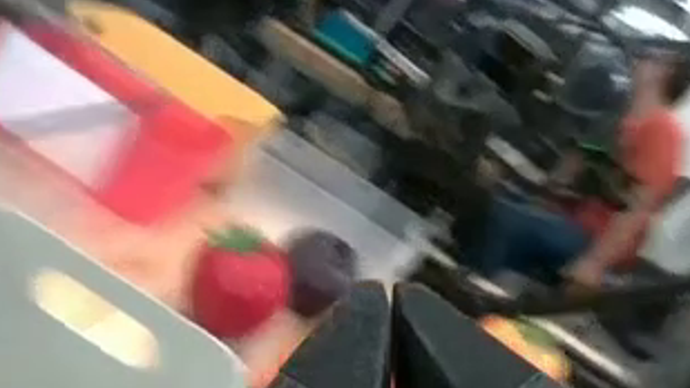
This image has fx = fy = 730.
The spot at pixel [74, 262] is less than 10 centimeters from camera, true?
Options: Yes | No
No

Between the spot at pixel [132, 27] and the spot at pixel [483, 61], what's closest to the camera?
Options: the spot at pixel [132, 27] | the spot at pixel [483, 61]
the spot at pixel [483, 61]

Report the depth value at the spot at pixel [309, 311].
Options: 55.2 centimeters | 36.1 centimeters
55.2 centimeters

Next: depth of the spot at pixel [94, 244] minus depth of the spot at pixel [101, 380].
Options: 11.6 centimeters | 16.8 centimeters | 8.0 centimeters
16.8 centimeters

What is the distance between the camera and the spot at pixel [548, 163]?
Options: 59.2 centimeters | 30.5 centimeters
59.2 centimeters

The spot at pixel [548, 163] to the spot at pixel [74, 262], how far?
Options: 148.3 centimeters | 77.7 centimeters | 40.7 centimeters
40.7 centimeters

